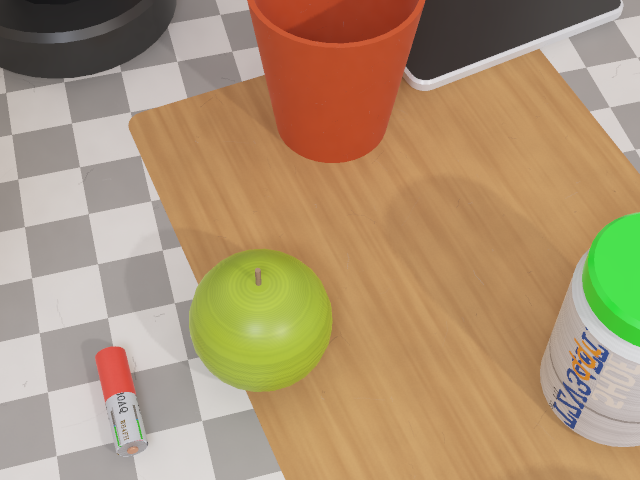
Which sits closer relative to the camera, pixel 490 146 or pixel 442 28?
pixel 490 146

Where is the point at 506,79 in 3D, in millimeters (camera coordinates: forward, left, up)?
(607, -108, 93)

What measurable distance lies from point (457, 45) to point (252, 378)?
0.853ft

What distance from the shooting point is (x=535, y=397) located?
48.6cm

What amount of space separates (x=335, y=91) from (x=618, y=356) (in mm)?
190

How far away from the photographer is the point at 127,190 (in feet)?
1.822

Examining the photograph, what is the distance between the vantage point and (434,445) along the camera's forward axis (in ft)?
1.545

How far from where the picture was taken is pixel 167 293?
0.517 meters

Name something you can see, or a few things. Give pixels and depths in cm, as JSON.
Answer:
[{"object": "phone", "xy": [493, 34], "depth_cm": 61.7}, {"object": "cup", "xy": [334, 79], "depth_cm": 50.2}]

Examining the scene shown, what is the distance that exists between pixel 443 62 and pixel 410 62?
0.063 feet

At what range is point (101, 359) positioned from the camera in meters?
0.480

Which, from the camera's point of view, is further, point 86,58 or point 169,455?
point 86,58

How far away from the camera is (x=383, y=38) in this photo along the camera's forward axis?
0.485 m

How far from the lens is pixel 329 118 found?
1.742ft

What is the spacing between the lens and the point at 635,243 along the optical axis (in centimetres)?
41.8

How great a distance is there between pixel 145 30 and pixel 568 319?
1.002 ft

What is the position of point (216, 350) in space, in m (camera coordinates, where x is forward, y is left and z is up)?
(0.449, 0.044, -0.047)

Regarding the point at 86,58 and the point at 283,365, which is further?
the point at 86,58
